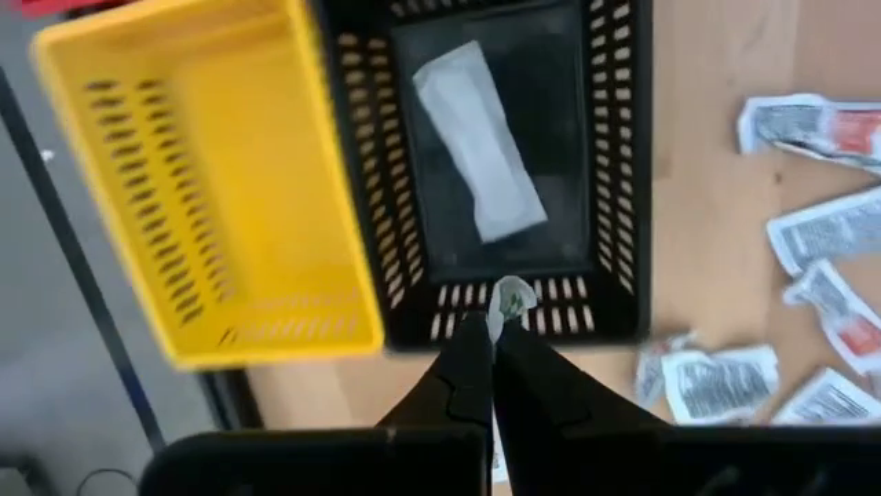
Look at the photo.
To place the yellow bin at (185, 77) at the white packet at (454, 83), which direction across the image would it travel, left or right? Answer: right
I need the yellow bin at (185, 77) at the black bin at (567, 47). Do I move it left or right in the picture? Answer: right
Is the white packet under 2 inches wide? Answer: yep
